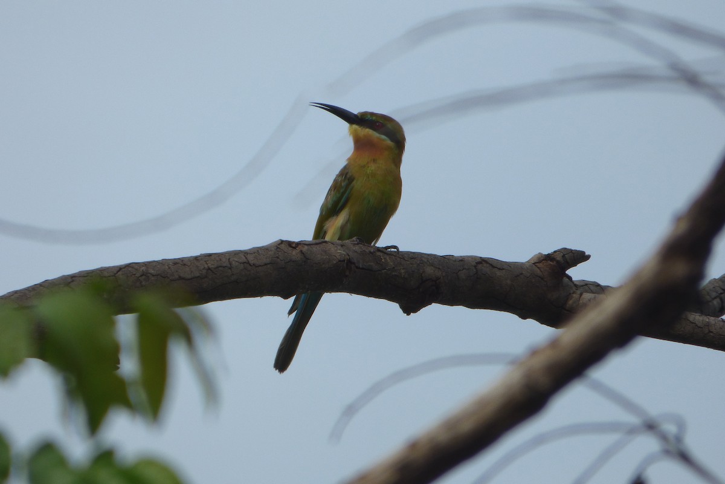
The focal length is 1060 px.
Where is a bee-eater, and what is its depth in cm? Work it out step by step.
Location: (352, 202)
Edges: (280, 372), (387, 117)
Span in the image = sqrt((387 - 280)**2 + (372 - 117)**2) = 277 px
Actual span ~ 21.5 cm
Distance = focal length * actual span / span in the image = 1060 * 21.5 / 277 = 82.3 cm
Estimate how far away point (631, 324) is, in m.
0.39
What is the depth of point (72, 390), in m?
0.40
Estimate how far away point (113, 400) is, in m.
0.40
